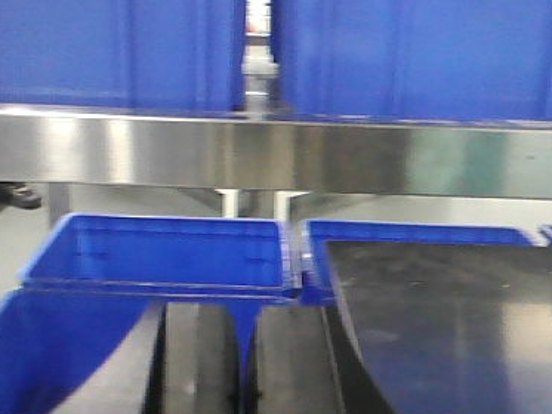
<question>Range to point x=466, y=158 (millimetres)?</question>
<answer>The depth is 623 millimetres.</answer>
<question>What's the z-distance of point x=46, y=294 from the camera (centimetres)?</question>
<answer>I'd estimate 101.7 centimetres.</answer>
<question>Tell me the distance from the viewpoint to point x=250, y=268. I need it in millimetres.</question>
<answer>Around 1307 millimetres.</answer>
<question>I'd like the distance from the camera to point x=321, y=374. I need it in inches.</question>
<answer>Its depth is about 3.9 inches.</answer>
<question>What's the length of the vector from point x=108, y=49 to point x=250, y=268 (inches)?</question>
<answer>Around 28.8 inches.</answer>
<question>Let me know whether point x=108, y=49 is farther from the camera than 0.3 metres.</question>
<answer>yes</answer>
